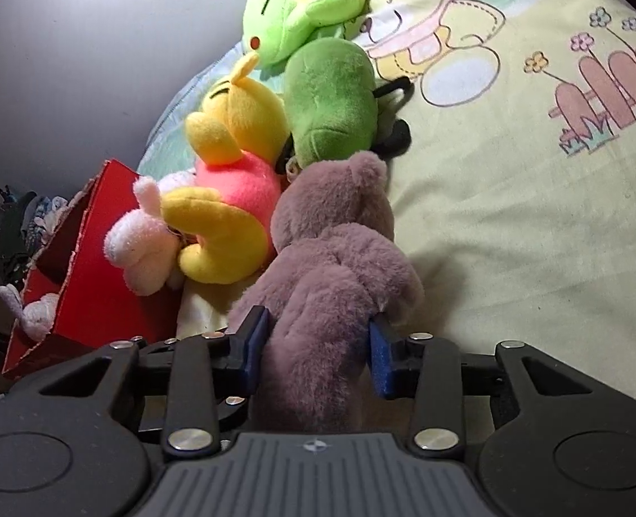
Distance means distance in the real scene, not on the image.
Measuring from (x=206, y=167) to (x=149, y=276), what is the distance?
106mm

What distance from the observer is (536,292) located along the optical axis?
0.181m

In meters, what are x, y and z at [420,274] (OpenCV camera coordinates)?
(0.058, 0.010, 0.236)

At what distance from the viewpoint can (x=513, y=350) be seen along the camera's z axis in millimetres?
87

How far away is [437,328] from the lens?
21.3cm

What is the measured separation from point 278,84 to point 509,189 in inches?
13.96

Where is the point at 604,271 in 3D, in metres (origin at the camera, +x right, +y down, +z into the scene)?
(0.130, 0.009, 0.159)

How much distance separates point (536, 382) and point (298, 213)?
0.358 ft

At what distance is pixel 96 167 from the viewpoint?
3.150 feet

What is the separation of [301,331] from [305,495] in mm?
72

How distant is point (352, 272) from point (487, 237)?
11.3cm

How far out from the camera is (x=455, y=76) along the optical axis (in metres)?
0.274

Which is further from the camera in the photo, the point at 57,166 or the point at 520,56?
the point at 57,166

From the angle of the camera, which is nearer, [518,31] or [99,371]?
[99,371]

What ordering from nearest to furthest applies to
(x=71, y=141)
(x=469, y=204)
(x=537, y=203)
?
(x=537, y=203) < (x=469, y=204) < (x=71, y=141)

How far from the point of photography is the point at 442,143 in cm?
26.2

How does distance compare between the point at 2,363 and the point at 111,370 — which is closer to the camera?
the point at 111,370

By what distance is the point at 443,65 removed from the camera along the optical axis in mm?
288

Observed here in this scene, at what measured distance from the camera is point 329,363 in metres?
0.116

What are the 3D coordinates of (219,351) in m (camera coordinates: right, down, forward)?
(-0.024, 0.023, 0.101)

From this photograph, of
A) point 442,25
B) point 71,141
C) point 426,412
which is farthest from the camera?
point 71,141

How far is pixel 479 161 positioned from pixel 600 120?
79 millimetres

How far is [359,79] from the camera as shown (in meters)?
0.288
